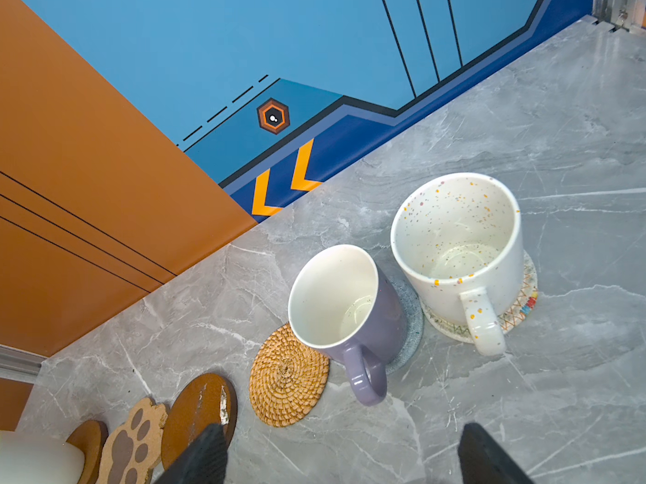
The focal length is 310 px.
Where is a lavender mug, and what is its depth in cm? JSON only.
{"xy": [346, 305], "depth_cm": 33.3}
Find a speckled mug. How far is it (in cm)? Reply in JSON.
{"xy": [456, 247], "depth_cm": 30.7}
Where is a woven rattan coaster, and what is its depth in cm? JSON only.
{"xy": [289, 377], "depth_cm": 34.5}
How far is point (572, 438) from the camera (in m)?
0.215
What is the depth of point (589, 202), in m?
0.285
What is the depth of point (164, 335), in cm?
50.0
